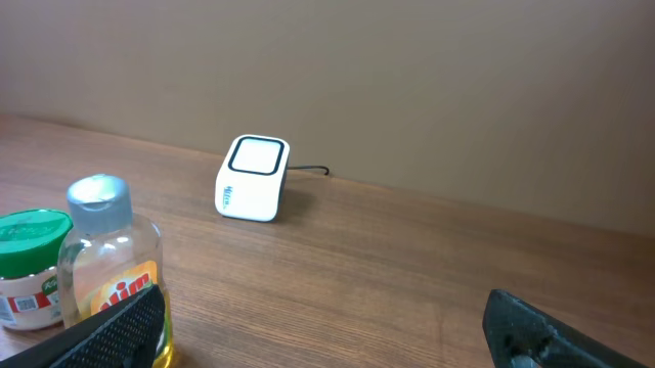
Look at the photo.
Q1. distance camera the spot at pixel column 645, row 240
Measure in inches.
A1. about 21.9 in

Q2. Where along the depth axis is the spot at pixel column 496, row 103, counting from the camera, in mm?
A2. about 533 mm

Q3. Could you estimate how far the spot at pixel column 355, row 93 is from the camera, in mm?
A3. about 573 mm

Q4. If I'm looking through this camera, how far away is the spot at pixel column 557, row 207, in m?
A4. about 0.582 m

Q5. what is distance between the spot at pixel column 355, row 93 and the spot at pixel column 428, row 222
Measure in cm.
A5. about 24.8 cm

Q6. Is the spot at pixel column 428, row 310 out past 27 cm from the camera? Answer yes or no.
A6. yes

